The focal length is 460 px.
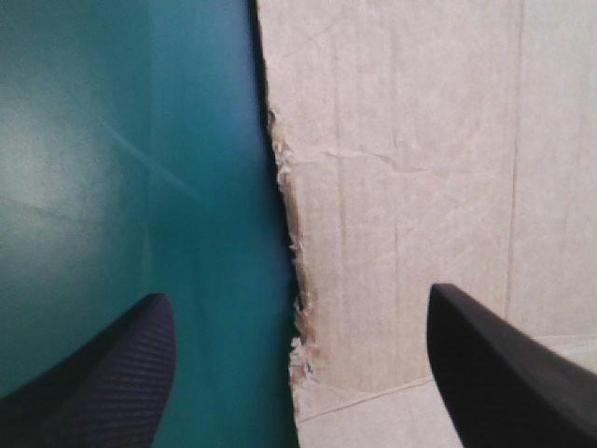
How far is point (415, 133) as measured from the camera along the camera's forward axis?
0.175 m

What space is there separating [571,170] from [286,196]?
0.119m

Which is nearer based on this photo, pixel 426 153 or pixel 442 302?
pixel 442 302

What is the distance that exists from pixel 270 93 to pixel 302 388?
116 mm

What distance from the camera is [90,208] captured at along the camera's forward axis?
162mm

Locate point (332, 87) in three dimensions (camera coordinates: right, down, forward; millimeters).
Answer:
(13, -41, 165)

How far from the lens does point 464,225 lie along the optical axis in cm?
18.9

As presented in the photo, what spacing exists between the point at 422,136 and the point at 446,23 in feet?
0.134

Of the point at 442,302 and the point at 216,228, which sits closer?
the point at 442,302

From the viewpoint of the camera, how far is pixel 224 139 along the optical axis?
163 millimetres

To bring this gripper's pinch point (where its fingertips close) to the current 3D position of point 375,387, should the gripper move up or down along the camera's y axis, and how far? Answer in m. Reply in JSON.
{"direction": "down", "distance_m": 0.047}

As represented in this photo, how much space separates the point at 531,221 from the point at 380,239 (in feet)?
0.217

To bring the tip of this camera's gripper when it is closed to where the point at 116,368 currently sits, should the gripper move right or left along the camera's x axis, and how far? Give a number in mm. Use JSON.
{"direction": "left", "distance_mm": 35}

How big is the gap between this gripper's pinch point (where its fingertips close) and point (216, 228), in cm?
6.3

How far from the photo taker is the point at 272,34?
0.157m

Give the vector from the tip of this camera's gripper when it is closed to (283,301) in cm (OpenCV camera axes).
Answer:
(-0.6, 0.8, 6.3)

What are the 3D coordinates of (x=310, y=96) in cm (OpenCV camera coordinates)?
(0.5, -3.7, 16.4)

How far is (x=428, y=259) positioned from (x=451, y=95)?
0.065 meters

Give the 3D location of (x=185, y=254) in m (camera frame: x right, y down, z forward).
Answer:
(-0.041, 0.020, 0.171)

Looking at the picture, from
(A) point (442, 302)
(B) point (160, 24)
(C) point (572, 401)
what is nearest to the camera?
(C) point (572, 401)

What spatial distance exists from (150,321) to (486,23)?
0.153m

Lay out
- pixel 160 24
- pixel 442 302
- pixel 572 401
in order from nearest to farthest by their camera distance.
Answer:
pixel 572 401, pixel 442 302, pixel 160 24

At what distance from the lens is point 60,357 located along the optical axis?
17.3 centimetres

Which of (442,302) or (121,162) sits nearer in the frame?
(442,302)

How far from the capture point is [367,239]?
0.597 ft

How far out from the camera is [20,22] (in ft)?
0.475

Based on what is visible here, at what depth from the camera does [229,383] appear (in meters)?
0.188
